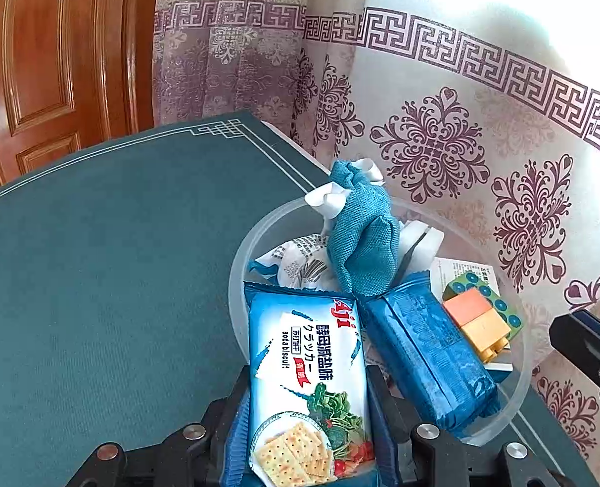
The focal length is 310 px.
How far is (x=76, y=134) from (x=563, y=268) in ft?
3.118

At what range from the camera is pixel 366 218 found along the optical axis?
15.0cm

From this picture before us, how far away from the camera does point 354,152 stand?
1.114 feet

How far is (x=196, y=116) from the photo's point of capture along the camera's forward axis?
462mm

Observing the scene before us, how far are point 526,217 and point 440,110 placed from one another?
0.143 m

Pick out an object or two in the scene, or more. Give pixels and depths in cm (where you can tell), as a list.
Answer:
- blue cloth pouch (361, 234): 15.4 cm
- curtain (510, 144): 24.1 cm
- green table (64, 293): 19.2 cm
- cracker pack (305, 385): 9.8 cm
- clear tub (521, 376)

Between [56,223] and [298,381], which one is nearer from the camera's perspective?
[298,381]

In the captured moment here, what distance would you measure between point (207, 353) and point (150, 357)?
3.9 cm

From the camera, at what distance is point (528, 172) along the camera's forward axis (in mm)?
226

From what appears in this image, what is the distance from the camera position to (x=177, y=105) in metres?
0.429

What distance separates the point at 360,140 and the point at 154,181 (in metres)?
0.235

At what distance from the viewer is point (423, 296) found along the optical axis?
0.163 metres

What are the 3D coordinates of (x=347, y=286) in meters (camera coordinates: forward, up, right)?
(0.163, -0.023, 0.026)

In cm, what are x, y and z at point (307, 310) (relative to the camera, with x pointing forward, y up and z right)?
(12.3, -2.7, 0.3)

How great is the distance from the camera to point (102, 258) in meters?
0.225

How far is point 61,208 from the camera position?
0.268 meters

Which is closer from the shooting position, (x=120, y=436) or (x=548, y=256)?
(x=120, y=436)
